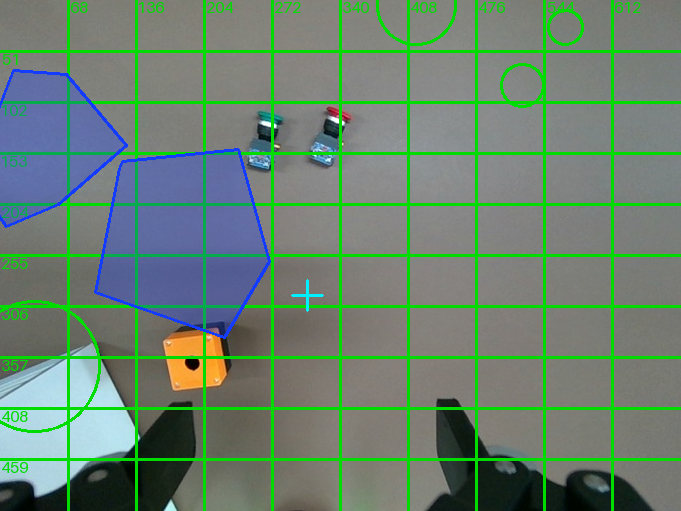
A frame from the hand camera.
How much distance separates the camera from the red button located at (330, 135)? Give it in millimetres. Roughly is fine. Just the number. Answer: 596
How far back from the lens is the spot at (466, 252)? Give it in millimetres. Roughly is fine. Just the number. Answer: 633
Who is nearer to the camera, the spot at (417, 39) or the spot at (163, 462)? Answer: spot at (163, 462)
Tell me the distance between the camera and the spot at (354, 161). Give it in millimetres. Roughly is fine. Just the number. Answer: 612
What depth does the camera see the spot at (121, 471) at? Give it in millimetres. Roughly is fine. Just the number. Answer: 107
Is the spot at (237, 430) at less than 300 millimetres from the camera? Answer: Nope
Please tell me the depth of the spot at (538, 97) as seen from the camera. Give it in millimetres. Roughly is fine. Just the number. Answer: 597
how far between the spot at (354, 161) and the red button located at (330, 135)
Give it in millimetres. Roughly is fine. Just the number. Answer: 52
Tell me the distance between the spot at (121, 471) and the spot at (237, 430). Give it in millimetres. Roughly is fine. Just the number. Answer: 625
